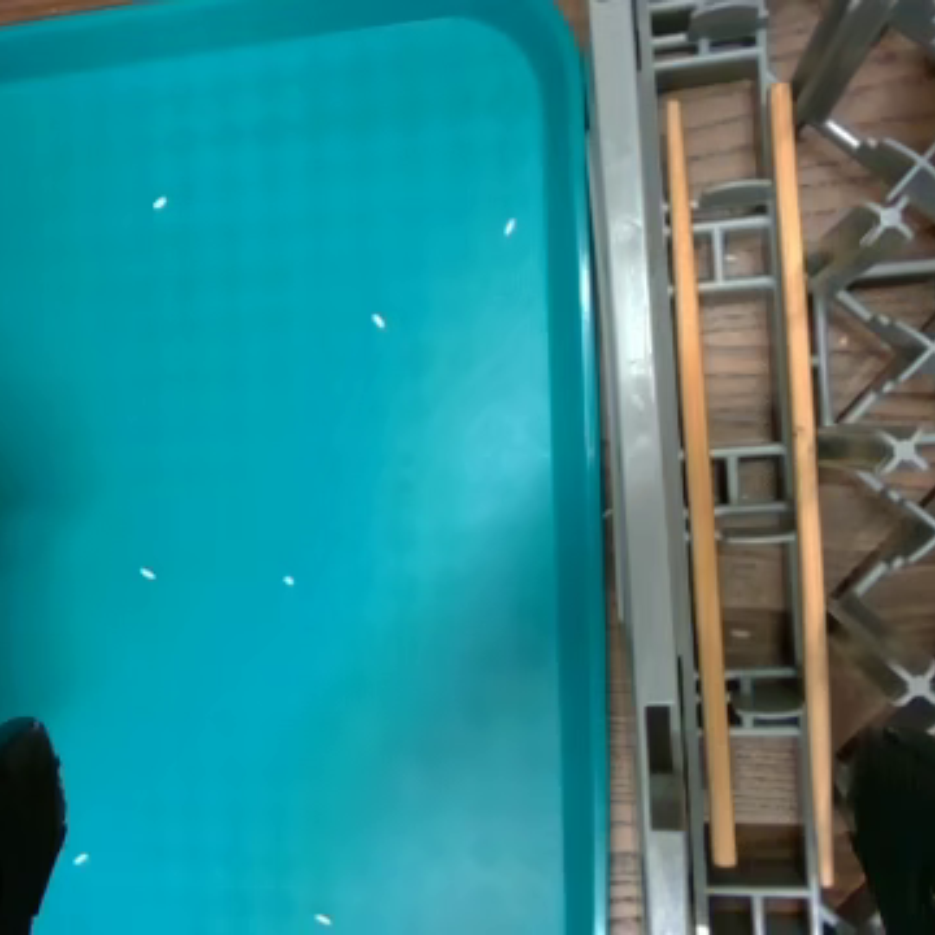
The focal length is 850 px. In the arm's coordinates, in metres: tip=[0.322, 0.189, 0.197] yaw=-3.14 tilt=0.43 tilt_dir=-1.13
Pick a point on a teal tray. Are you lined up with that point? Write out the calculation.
Teal tray: pixel (214, 261)
Where the gripper would land: (570, 543)
Offset right in the picture ≈ -0.134 m
Offset up in the picture ≈ 0.101 m
Picture right, in the arm's axes = (cos(yaw), sin(yaw)) = (cos(-3.14), sin(-3.14)) = (-1.000, -0.002)
Picture up, in the arm's axes = (-sin(yaw), cos(yaw)) = (0.002, -1.000)
Move = offset right × picture right + offset up × picture up = -0.134 × (-1.000, -0.002) + 0.101 × (0.002, -1.000) = (0.134, -0.101) m
Goal = tip + move = (0.322, 0.189) + (0.134, -0.101) = (0.456, 0.088) m
Length of the move = √(0.134² + (-0.101)²) = 0.168 m
Lined up (within 0.02 m)? 0.168 ≥ 0.02, so no
